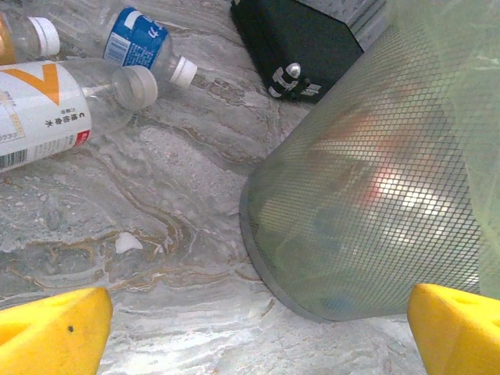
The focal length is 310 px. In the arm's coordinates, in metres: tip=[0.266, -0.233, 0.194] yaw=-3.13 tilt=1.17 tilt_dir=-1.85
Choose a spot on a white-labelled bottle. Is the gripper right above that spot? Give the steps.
White-labelled bottle: at (58, 105)
Spot straight below the gripper: (116, 362)
Gap right in the image: about -0.093 m
Gap up in the image: about 0.145 m
Image right, in the arm's axes = (cos(yaw), sin(yaw)) = (cos(-3.13), sin(-3.13)) = (-1.000, -0.012)
Image up, in the arm's axes = (-sin(yaw), cos(yaw)) = (0.012, -1.000)
Move = gap right * image right + gap up * image up = -0.093 * (-1.000, -0.012) + 0.145 * (0.012, -1.000) = (0.095, -0.144) m
Target = tip + move = (0.266, -0.233) + (0.095, -0.144) = (0.361, -0.377) m
Distance to move = sqrt(0.095^2 + (-0.144)^2) = 0.173 m
Lined up (within 0.02 m)? 0.173 >= 0.02, so no
